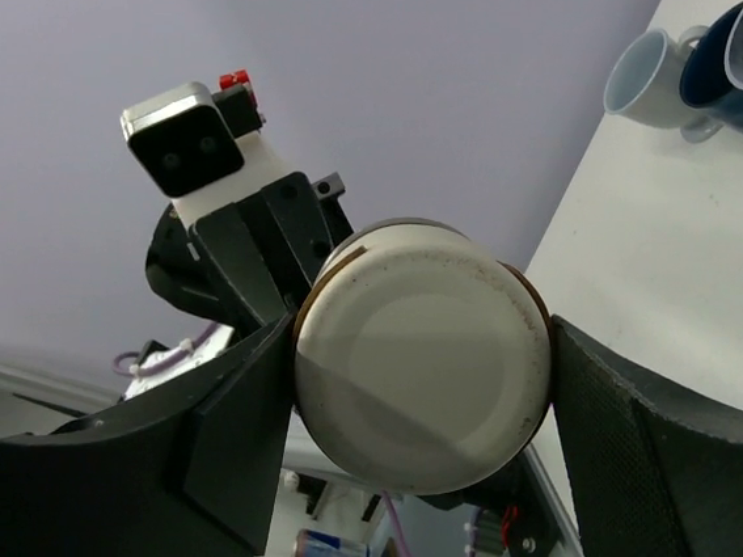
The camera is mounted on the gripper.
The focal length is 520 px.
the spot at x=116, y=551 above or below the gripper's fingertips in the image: Below.
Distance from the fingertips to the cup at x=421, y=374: 3.2 cm.
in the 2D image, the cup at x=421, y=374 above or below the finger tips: Below.
